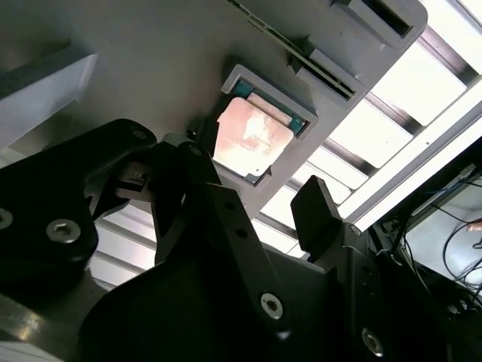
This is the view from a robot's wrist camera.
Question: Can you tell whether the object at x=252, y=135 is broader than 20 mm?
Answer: Yes

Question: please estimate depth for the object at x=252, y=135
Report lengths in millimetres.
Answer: Approximately 175 mm

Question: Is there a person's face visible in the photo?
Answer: No, there is no face visible in the photo.

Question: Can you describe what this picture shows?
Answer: A black robotic gripper is over a grey panel with a square recess holding a shiny, pale pinkish-orange piece, with bright slats and some loose cables nearby.

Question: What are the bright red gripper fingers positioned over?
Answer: The gripper fingers are black, not bright red, and they are over a grey panel with a square recess.

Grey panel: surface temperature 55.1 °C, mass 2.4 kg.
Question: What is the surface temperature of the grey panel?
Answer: The grey panel's surface temperature is 55.1 °C.

